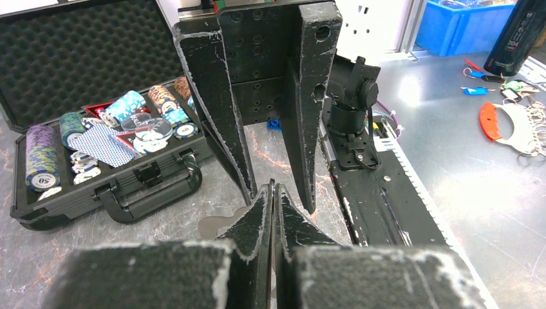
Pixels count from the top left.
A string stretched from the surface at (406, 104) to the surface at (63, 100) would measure 67.4 cm.
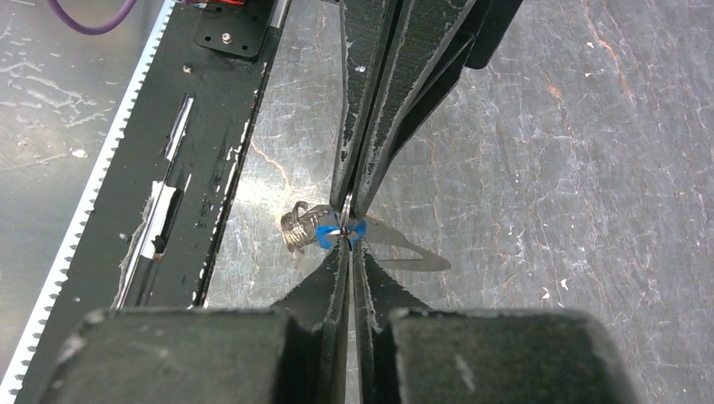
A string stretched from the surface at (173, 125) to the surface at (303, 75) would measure 14.6 cm.
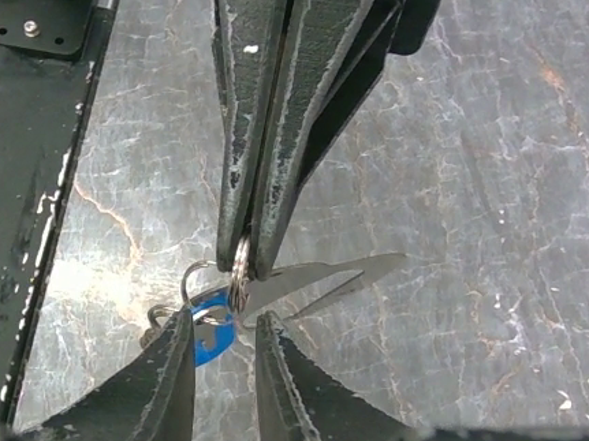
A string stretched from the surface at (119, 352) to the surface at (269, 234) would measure 23.6 cm.
